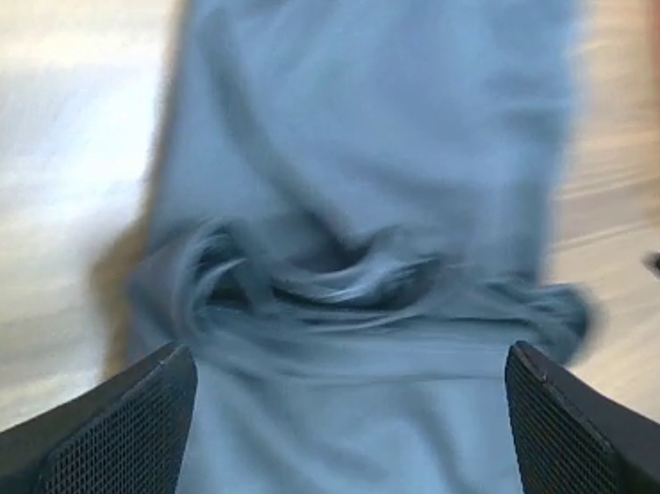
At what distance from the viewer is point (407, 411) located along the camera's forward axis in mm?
316

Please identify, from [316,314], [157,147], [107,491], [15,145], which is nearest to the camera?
[107,491]

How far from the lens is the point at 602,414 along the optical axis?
97 millimetres

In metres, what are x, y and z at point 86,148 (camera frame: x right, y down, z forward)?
(-0.079, -0.032, 0.235)

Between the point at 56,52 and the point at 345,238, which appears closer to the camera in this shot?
the point at 56,52

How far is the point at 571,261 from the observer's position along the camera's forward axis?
39.2 centimetres

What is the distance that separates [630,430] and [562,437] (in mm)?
12

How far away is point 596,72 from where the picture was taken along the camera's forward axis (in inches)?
15.56

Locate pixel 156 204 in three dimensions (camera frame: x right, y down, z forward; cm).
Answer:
(-5.9, -1.5, 24.4)

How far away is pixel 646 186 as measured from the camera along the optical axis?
433 millimetres

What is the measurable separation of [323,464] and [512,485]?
0.436 feet

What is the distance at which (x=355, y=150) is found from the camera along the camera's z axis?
0.282 meters

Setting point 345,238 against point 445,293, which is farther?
point 445,293

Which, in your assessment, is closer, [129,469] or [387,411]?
[129,469]

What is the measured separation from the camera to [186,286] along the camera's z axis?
0.231 metres

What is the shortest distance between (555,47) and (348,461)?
0.241m

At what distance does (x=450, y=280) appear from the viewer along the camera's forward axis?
311 millimetres

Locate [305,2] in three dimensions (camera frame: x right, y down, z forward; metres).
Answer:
(-0.009, -0.091, 0.265)

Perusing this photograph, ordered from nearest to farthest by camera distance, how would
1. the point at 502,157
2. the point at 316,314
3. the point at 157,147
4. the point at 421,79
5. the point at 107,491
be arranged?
the point at 107,491
the point at 157,147
the point at 316,314
the point at 421,79
the point at 502,157

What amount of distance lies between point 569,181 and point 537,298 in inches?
3.18

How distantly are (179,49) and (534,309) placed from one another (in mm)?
209

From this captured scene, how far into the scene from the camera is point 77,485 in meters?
0.093

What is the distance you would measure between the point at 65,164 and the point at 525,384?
168 millimetres
